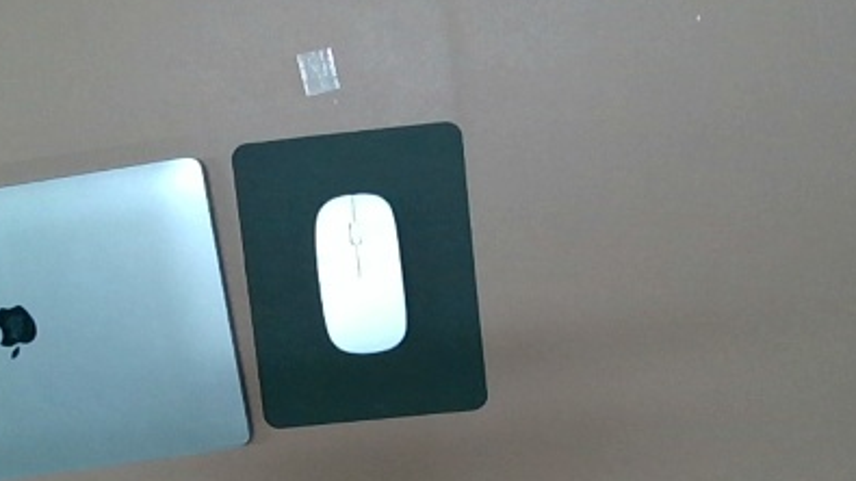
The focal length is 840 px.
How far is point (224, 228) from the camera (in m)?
0.598
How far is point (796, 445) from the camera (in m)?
0.606
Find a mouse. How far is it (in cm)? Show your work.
Pixel: (356, 226)
Opposite edges: (351, 196), (369, 353)
Span in pixels = sqrt((369 - 351)^2 + (353 - 196)^2) = 158 px
True span ≈ 11.3 cm
Depth = focal length * true span / span in pixels = 840 * 11.3 / 158 = 60.1 cm
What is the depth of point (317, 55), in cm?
58.4
